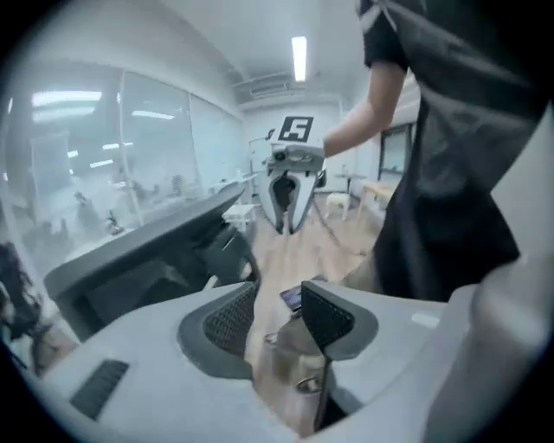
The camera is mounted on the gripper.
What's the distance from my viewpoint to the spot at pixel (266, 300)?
Maybe 102 centimeters.

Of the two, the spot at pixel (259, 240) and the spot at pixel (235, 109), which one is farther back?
The spot at pixel (235, 109) is further.

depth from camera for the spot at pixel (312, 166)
It's 19 centimeters away.

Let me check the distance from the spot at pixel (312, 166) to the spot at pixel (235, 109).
~364 centimeters

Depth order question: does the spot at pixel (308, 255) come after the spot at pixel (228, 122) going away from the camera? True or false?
false

